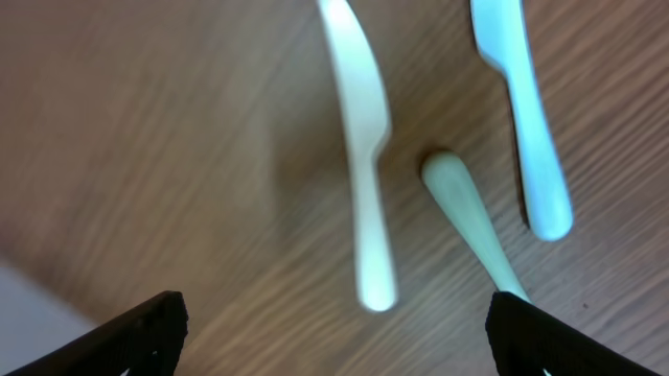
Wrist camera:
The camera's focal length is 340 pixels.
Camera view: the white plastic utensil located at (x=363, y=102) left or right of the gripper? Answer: Right, I think.
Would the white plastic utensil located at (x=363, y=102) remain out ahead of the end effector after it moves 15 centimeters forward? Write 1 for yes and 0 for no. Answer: 0
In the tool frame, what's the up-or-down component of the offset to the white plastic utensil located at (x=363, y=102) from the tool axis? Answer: Jog 3.7 centimeters up.
